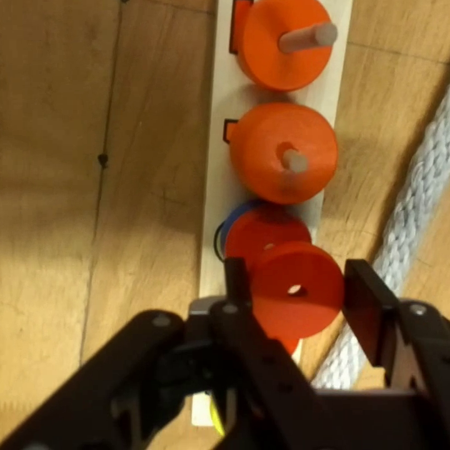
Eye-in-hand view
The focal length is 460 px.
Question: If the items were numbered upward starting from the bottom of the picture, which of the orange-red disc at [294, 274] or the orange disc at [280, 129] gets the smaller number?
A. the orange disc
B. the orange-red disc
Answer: B

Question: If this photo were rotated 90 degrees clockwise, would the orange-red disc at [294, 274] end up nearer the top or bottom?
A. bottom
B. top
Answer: A

